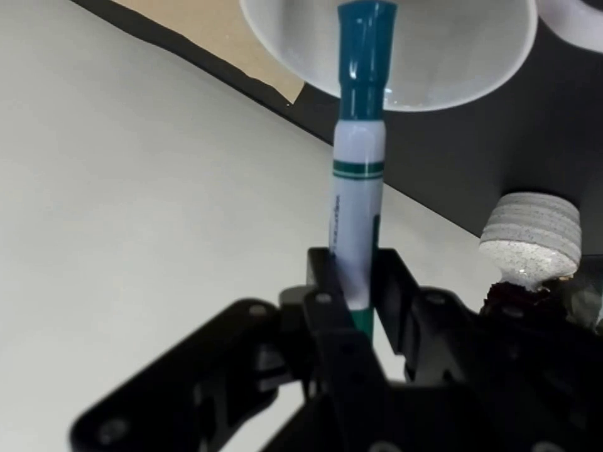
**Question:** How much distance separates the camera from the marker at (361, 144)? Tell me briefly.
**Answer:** Looking through the camera, the marker at (361, 144) is about 147mm away.

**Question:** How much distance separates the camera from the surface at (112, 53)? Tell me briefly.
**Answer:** Looking through the camera, the surface at (112, 53) is about 466mm away.

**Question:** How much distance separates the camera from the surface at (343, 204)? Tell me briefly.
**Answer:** Looking through the camera, the surface at (343, 204) is about 153mm away.

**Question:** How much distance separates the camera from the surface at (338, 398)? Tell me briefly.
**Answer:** Looking through the camera, the surface at (338, 398) is about 82mm away.

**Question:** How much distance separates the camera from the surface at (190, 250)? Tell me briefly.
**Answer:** Looking through the camera, the surface at (190, 250) is about 516mm away.

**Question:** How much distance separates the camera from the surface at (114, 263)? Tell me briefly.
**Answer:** Looking through the camera, the surface at (114, 263) is about 479mm away.

